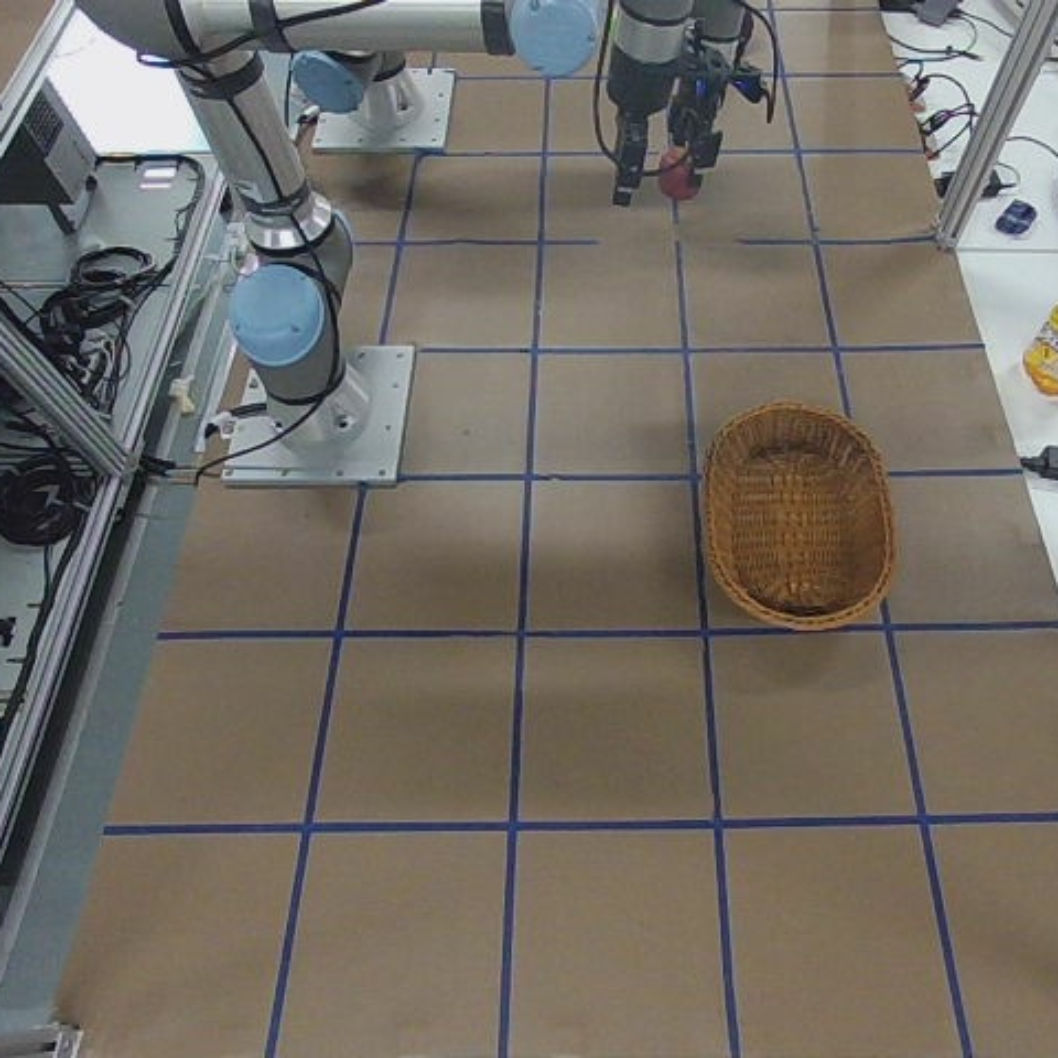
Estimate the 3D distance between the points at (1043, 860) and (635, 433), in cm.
74.7
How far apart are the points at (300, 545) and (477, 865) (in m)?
0.495
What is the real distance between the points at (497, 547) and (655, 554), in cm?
21.9
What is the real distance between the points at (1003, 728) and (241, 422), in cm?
113.0
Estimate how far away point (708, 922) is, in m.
0.893
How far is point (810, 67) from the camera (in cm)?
167.4
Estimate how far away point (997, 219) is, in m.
1.543
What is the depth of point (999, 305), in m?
1.444
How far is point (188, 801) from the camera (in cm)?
95.8
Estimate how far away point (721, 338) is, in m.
1.309
